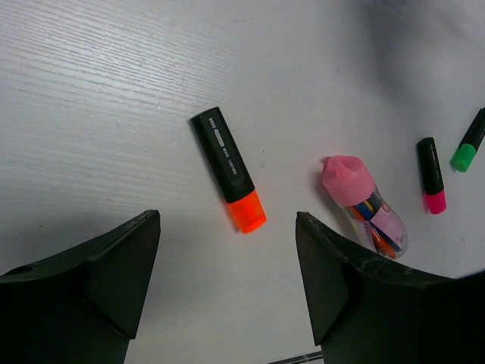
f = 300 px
Input: I need to line up with the green-ended marker at pixel x=464, y=155. How far sideways?
1) right 32.3 cm 2) left 32.3 cm
Output: 1
Input: In the direction the gripper is pointing, how far off is the green-ended marker at pixel x=464, y=155?
1) 35.3 cm 2) 21.3 cm
Output: 2
Input: Work out how far the gripper fingertips are from the short black orange-ended marker at pixel x=228, y=167.
1) 8.7 cm 2) 4.6 cm 3) 16.5 cm 4) 2.5 cm
Output: 1
